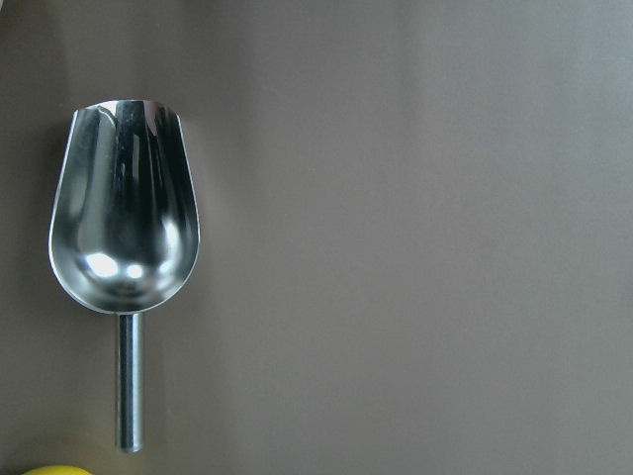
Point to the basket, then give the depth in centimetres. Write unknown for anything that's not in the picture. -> unknown
Where in the image do you see the metal scoop, and how far from the camera (in centimetres)? Write unknown for anything that's not in the picture. -> (123,227), 32.1 centimeters
